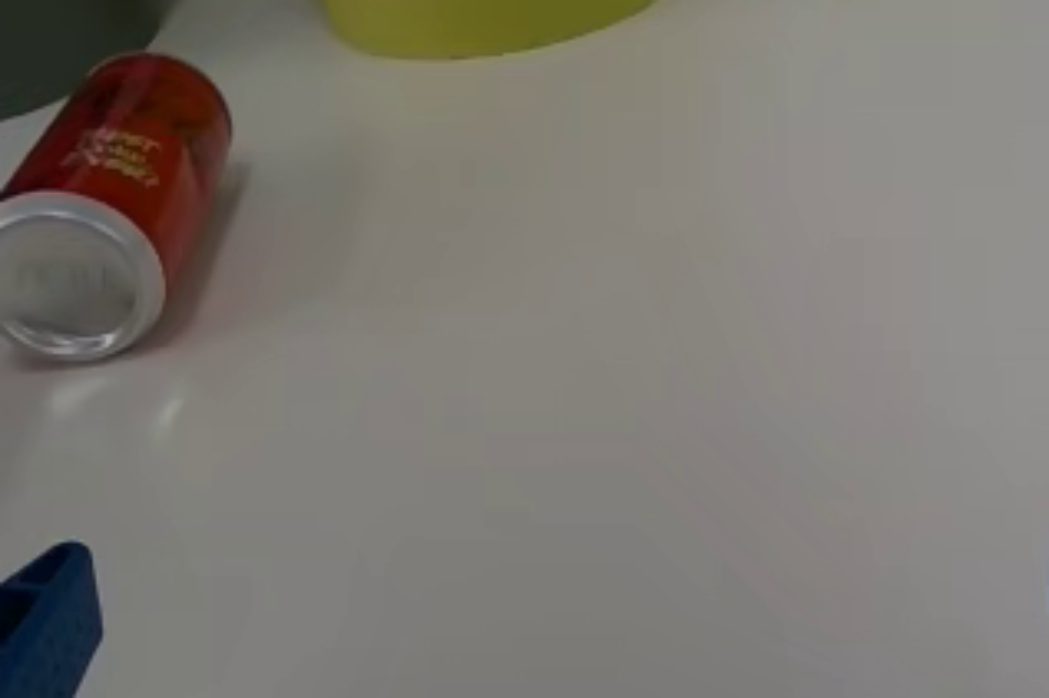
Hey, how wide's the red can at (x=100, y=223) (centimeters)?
5.0 centimeters
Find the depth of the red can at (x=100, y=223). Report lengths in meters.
0.334 meters
